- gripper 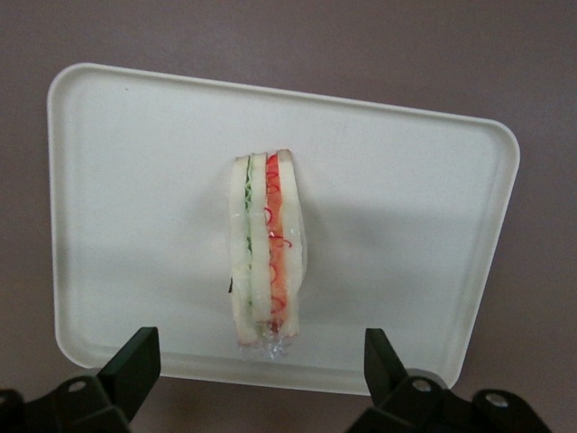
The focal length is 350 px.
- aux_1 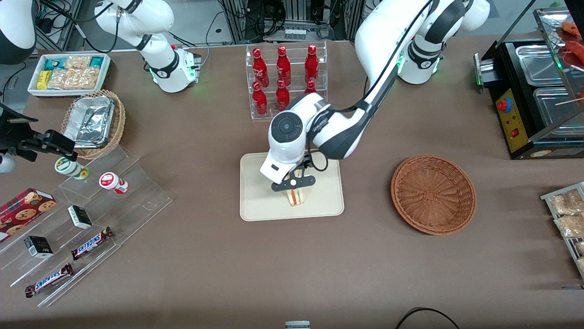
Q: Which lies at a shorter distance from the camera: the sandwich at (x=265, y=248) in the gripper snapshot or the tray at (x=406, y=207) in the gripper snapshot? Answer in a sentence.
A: Measured from the camera, the closer of the sandwich at (x=265, y=248) in the gripper snapshot and the tray at (x=406, y=207) in the gripper snapshot is the sandwich.
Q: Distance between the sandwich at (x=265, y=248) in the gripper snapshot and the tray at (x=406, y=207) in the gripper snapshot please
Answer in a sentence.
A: The estimated distance from the tray at (x=406, y=207) in the gripper snapshot to the sandwich at (x=265, y=248) in the gripper snapshot is 13.6 cm.
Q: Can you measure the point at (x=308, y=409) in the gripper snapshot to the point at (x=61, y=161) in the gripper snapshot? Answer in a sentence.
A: The distance of the point at (x=308, y=409) in the gripper snapshot from the point at (x=61, y=161) in the gripper snapshot is about 32.0 cm.
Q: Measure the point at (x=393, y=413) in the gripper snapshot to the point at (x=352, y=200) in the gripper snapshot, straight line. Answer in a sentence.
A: The real-world distance between the point at (x=393, y=413) in the gripper snapshot and the point at (x=352, y=200) in the gripper snapshot is approximately 22.1 cm.
